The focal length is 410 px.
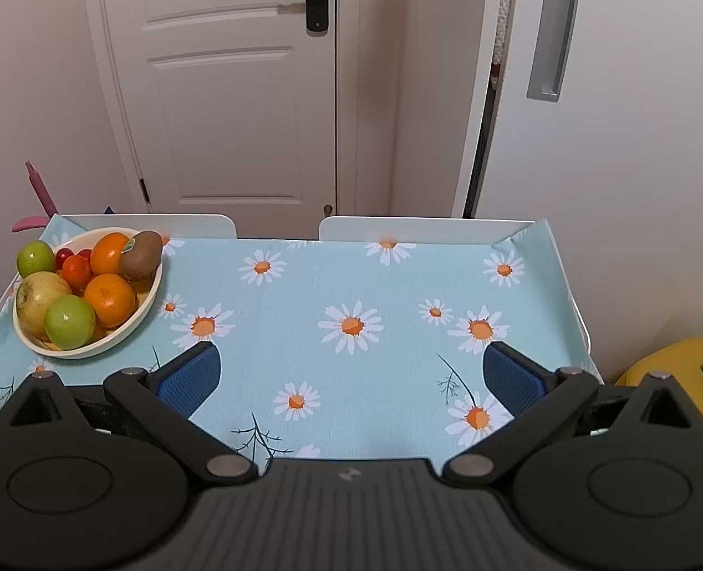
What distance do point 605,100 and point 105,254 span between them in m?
0.648

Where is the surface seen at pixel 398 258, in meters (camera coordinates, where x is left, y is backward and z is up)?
(-0.056, -0.489, 0.032)

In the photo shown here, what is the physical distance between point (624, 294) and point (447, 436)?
0.607 meters

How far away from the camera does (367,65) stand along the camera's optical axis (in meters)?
1.132

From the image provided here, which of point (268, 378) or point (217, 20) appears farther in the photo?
point (217, 20)

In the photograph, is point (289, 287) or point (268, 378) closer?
point (268, 378)

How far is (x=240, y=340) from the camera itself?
1.331ft

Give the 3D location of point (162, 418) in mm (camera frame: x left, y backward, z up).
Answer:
(36, -71, -26)

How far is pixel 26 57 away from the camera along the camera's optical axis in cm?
72.3

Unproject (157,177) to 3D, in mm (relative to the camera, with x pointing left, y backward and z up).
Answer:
(745, -1427, 405)

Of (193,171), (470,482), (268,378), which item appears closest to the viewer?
(470,482)

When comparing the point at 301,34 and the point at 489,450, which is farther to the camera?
the point at 301,34

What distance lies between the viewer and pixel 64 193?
1032mm

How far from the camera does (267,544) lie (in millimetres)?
44

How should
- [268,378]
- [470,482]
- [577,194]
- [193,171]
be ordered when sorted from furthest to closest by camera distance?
[193,171], [577,194], [268,378], [470,482]

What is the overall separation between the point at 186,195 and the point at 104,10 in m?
0.782

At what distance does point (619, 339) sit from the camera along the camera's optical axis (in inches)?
32.58

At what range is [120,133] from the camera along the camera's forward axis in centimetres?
127.0

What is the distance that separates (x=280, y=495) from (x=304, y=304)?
390mm

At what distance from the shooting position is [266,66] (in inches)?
44.68

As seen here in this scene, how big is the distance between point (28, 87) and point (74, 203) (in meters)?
0.418

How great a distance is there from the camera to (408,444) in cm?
33.3

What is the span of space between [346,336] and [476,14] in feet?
1.282
